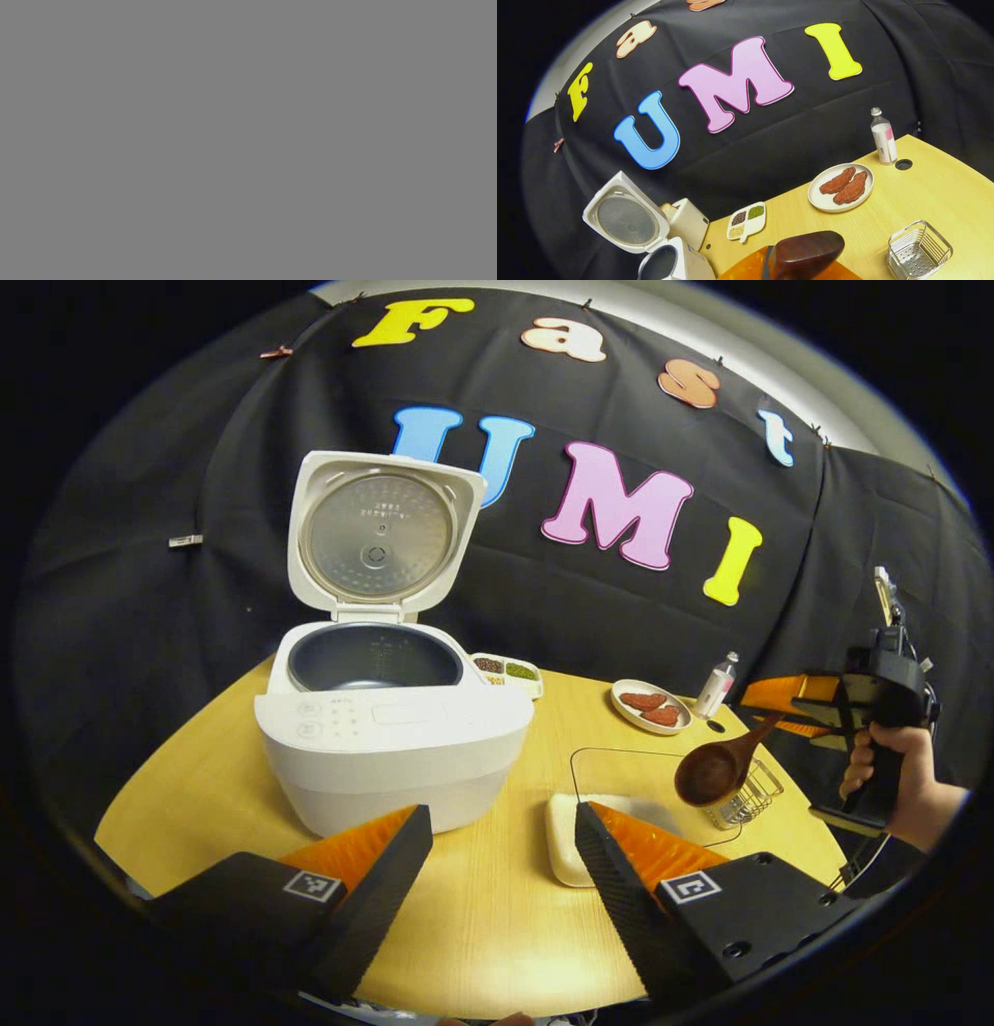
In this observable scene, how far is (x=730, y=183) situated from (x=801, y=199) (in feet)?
1.067

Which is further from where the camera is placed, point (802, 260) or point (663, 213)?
point (663, 213)

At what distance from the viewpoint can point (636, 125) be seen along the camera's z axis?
26.84 inches

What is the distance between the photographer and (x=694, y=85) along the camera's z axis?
25.82 inches

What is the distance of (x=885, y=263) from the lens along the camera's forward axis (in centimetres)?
16.7

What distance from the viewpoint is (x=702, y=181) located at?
74.0 cm

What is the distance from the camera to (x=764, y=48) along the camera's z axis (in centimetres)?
60.9

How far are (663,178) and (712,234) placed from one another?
1.174 feet

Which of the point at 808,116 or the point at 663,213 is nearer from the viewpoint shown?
the point at 663,213

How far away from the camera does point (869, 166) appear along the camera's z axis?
1.556 ft

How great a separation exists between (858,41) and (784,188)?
2.726 ft

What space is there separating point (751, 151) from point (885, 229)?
0.551 m

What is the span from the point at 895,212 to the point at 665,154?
824 mm

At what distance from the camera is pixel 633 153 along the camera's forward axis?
2.298ft

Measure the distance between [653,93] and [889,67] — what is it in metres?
1.037

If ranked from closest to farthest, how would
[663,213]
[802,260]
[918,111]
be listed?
1. [802,260]
2. [663,213]
3. [918,111]

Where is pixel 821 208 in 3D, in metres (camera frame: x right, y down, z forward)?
(0.197, 0.202, 0.407)

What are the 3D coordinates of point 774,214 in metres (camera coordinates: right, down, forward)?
(0.090, 0.272, 0.526)

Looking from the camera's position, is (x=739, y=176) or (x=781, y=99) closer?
(x=781, y=99)

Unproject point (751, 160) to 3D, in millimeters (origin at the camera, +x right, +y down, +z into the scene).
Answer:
(20, 88, 705)

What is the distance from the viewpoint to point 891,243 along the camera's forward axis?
0.157 metres

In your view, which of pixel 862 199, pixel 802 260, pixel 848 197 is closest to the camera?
pixel 802 260

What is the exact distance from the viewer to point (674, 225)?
52.5 centimetres
